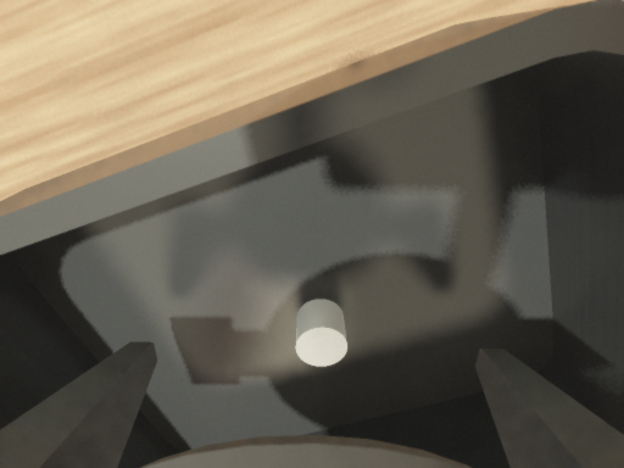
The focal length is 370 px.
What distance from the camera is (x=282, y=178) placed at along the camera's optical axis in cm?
9.9

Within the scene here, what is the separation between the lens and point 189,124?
0.313 ft

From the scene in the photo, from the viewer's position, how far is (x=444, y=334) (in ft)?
0.410

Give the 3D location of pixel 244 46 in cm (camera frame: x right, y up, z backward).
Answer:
(-1.6, 4.5, -8.7)

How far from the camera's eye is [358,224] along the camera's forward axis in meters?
0.106

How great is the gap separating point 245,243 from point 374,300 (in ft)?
0.148

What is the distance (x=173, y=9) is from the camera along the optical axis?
84mm

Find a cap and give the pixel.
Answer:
(321,333)

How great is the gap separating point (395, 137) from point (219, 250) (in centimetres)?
5.9

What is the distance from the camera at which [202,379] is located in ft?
0.438

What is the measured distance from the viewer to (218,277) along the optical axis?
0.113 m

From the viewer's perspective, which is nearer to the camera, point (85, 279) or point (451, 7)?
point (451, 7)

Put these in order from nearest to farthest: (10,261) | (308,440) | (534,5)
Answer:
(308,440) → (534,5) → (10,261)

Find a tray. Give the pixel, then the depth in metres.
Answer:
(354, 230), 0.107 metres

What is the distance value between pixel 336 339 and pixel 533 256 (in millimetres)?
65

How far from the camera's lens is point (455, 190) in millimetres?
101

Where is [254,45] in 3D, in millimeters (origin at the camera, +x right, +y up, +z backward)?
(-14, 45, -87)

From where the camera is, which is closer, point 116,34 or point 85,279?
point 116,34

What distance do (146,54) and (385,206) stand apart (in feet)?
0.236
